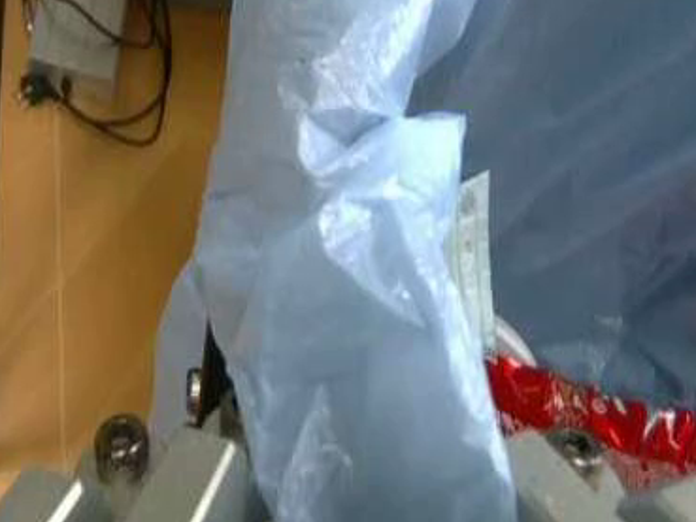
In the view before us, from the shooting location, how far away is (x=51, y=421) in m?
0.753

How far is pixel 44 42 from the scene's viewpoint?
0.887m

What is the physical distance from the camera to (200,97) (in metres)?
1.023

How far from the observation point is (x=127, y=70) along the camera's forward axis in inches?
38.57

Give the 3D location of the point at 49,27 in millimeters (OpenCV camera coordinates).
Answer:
(-466, -276, 897)

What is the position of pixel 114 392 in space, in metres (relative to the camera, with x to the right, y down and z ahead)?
(-0.321, 0.136, 0.801)

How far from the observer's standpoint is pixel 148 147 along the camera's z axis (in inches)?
37.31

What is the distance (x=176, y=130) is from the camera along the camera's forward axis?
981mm

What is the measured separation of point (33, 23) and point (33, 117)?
13.7 cm

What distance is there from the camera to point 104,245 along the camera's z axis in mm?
863

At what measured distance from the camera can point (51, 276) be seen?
815mm

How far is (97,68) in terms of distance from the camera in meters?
0.912

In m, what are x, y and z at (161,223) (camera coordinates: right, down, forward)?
(-0.289, -0.044, 0.914)
